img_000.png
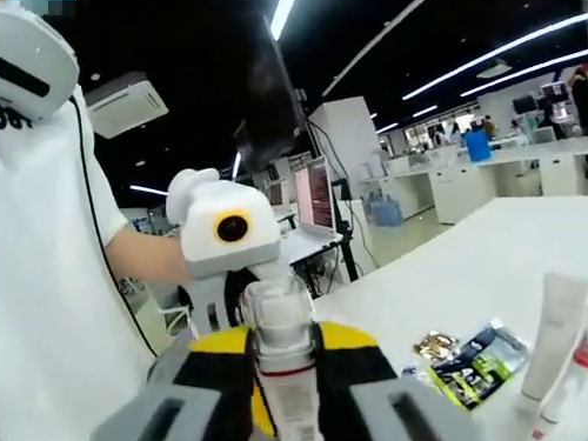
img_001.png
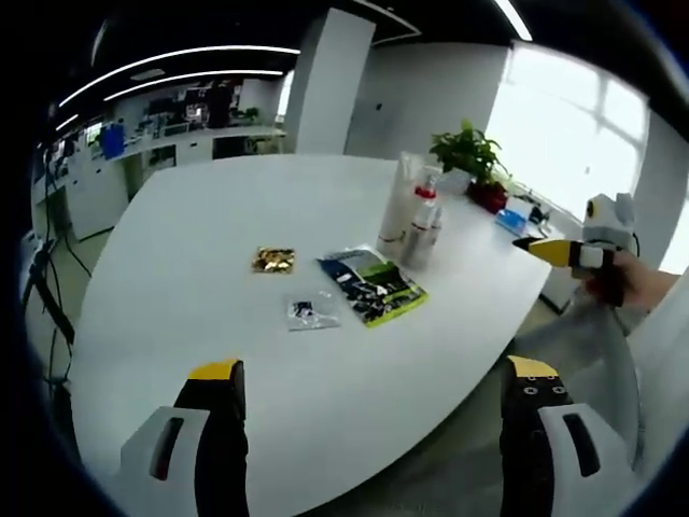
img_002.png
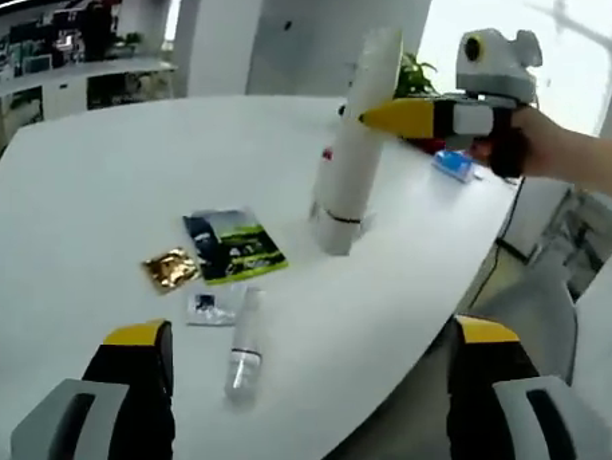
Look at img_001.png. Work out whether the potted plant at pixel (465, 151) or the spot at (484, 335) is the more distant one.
potted plant at pixel (465, 151)

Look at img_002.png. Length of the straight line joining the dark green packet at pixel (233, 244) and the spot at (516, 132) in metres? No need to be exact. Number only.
0.4

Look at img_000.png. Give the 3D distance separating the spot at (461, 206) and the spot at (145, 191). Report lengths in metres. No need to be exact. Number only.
5.5

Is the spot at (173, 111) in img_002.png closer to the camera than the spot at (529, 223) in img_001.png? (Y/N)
Y

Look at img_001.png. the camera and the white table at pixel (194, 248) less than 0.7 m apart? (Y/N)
Y

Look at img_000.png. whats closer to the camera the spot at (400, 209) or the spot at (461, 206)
spot at (461, 206)

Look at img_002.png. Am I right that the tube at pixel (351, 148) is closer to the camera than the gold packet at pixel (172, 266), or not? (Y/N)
Y

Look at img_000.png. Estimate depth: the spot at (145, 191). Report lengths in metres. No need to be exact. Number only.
4.5

